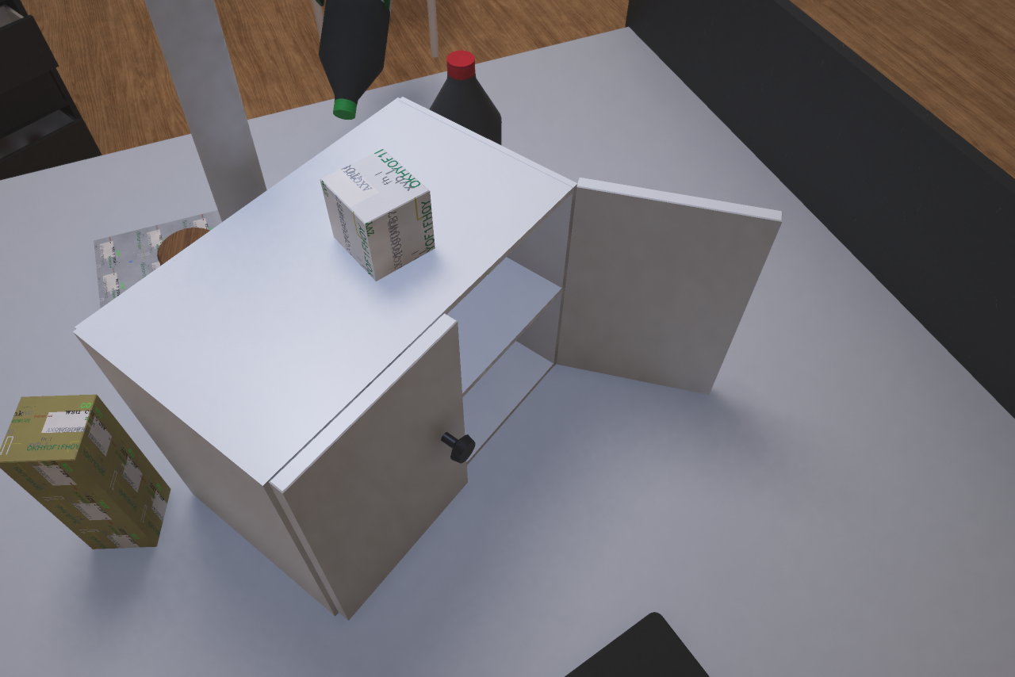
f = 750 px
Find which of the bottle located at (353, 49) and point (98, 442) lies farther from the camera. -> bottle located at (353, 49)
Find which of point (917, 119) and the box located at (379, 213) lies farther from the camera. -> point (917, 119)
Find which of point (77, 492) and point (512, 546) lies farther from the camera. -> point (512, 546)
Find which of point (193, 521) and point (280, 174) lies farther from the camera. -> point (280, 174)
How far would I have to move to get from the bottle located at (353, 49) to the box located at (379, 213) in a straight line? In metres, please. No need to be exact. Number only. -> 0.51
If you stretched a string from point (98, 442) straight to point (77, 492), how long would it be? In metres, please. No need to be exact. Number only. -> 0.05
Please report the distance between the lens and point (567, 163). In metres, please. No need to be exact. Number only. -> 1.17
In three-dimensional space, how far apart are point (917, 119) and point (512, 546)? In metres, please. No need to be exact. Number only. -> 0.69
